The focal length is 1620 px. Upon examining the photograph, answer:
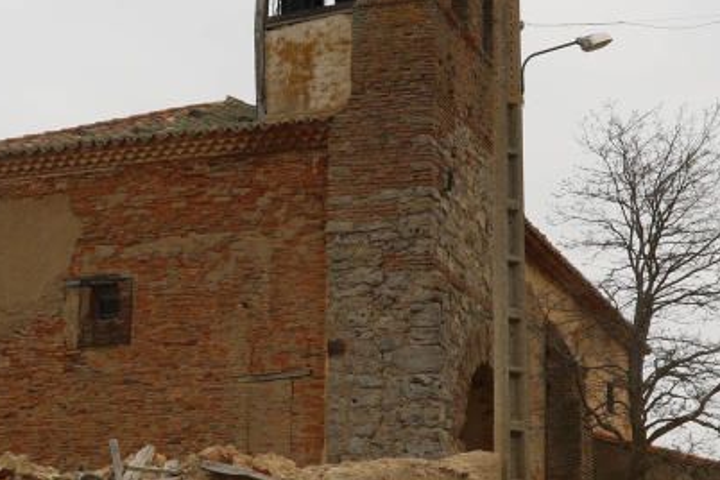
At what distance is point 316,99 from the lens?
1000 inches

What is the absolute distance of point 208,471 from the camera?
14.7m

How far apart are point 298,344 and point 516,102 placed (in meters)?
6.69

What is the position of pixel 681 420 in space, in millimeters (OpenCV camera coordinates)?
(6045, 3382, 30110)

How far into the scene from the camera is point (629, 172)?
104 ft

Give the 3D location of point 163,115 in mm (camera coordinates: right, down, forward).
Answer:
(-3235, -2056, 26889)

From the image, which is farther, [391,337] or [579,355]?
[579,355]

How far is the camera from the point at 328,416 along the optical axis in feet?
75.0

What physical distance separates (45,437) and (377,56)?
24.9ft

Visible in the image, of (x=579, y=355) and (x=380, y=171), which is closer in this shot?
(x=380, y=171)

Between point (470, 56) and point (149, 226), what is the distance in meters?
5.75

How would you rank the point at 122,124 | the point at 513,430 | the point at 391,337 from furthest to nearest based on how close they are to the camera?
the point at 122,124 → the point at 391,337 → the point at 513,430

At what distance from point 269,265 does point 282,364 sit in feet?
4.92

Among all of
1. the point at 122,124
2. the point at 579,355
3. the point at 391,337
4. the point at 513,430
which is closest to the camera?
the point at 513,430

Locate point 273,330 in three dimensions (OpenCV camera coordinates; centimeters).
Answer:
(-126, 132, 2354)

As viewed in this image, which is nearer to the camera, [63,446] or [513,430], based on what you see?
[513,430]

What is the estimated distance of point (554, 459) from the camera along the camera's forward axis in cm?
3116

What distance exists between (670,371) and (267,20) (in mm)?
10443

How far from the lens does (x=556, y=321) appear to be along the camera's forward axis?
33.3 metres

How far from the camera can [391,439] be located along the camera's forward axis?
887 inches

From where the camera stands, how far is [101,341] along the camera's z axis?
966 inches

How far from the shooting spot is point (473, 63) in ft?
84.7

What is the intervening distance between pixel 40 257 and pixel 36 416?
98.5 inches
